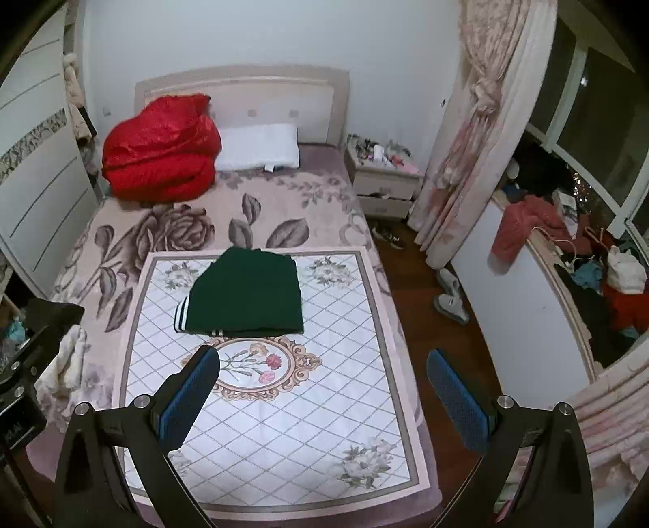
Prompt: Where along the depth axis is the spot at pixel (x=421, y=111), counting from the camera? Tell me briefly.
Response: Roughly 1347 mm.

Prompt: As seen in the photo, which lies farther from the camera: the spot at pixel (x=395, y=280) or the spot at pixel (x=278, y=349)? Answer in a sentence.
Response: It's the spot at pixel (x=395, y=280).

Prompt: Depth check: which is nearer the camera, the spot at pixel (x=483, y=320) or the spot at pixel (x=129, y=184)? Tell me briefly.
Response: The spot at pixel (x=129, y=184), by the look of it.

Prompt: Estimate depth: the spot at pixel (x=330, y=288). Tell me briefly.
Response: About 789 mm from the camera.

Prompt: Find the distance between the spot at pixel (x=226, y=115) and the camera. Tell me briefly.
Response: 1190 mm from the camera.

